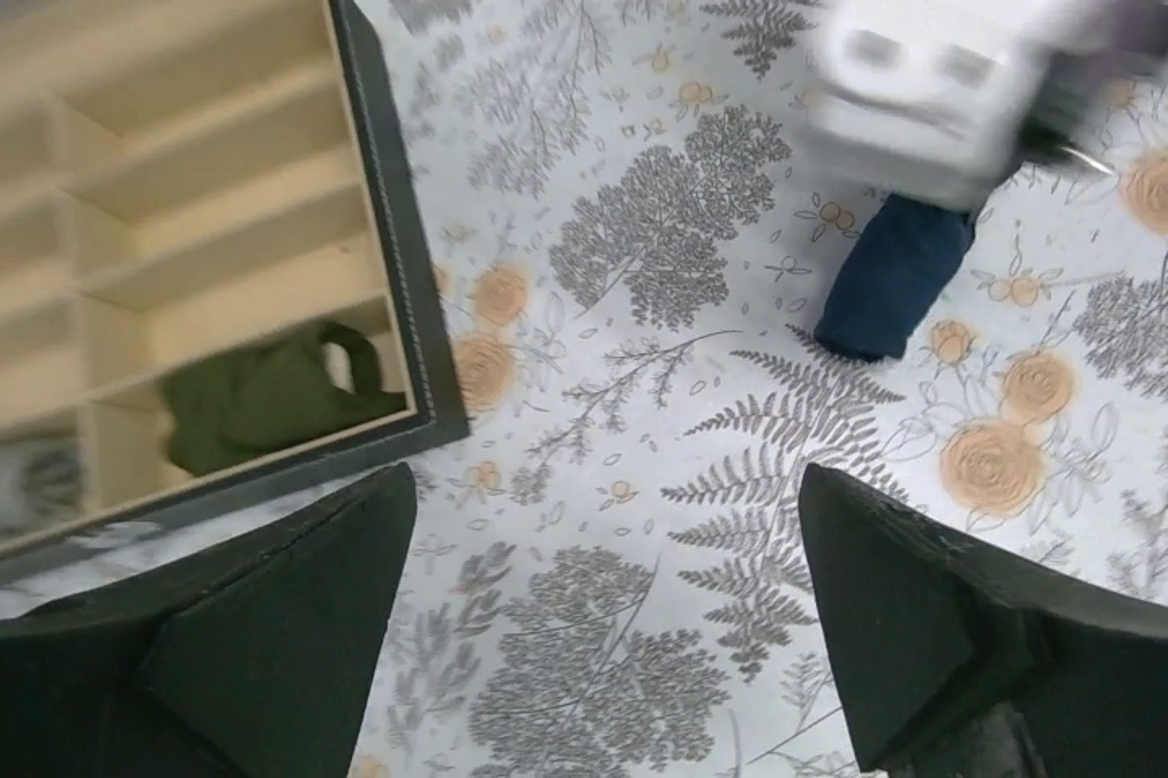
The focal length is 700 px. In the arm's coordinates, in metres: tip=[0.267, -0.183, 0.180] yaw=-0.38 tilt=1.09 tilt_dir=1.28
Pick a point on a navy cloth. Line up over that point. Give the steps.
Navy cloth: pixel (915, 239)
Where the gripper would land: (672, 516)
Gap right in the image ≈ 0.107 m
Gap up in the image ≈ 0.112 m
Image right, in the arm's axes = (cos(yaw), sin(yaw)) = (cos(-0.38), sin(-0.38)) = (0.929, -0.371)
Image up, in the arm's axes = (-sin(yaw), cos(yaw)) = (0.371, 0.929)
Move = gap right · image right + gap up · image up = 0.107 · (0.929, -0.371) + 0.112 · (0.371, 0.929) = (0.141, 0.064) m
Target = tip + move = (0.267, -0.183) + (0.141, 0.064) = (0.408, -0.119) m
Length of the move = √(0.141² + 0.064²) = 0.155 m
Lined up before the move (within 0.02 m)? 0.155 ≥ 0.02, so no
